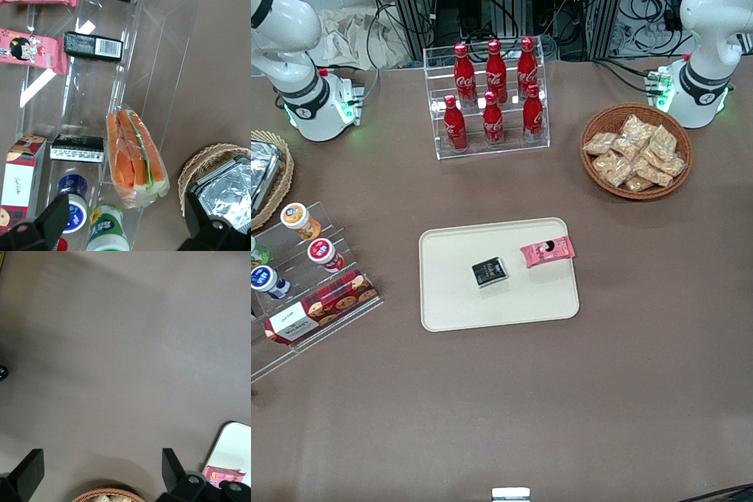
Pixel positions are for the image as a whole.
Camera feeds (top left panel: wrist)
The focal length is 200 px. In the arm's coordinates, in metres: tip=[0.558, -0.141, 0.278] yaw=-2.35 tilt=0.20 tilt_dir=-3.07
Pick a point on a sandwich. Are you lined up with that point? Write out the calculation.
Sandwich: at (134, 153)
Spot straight below the gripper: (124, 165)
Offset right in the picture ≈ 0.012 m
Offset up in the picture ≈ 0.006 m
Picture right, in the arm's axes = (cos(yaw), sin(yaw)) = (cos(-2.35), sin(-2.35)) = (-0.703, -0.711)
Picture up, in the arm's axes = (-sin(yaw), cos(yaw)) = (0.711, -0.703)
Move = offset right · picture right + offset up · picture up = 0.012 · (-0.703, -0.711) + 0.006 · (0.711, -0.703) = (-0.004, -0.013) m
New position = tip + move = (0.558, -0.141) + (-0.004, -0.013) = (0.554, -0.154) m
Distance to move = √((-0.004)² + (-0.013)²) = 0.014 m
Lined up (within 0.02 m)? 0.014 < 0.02, so yes
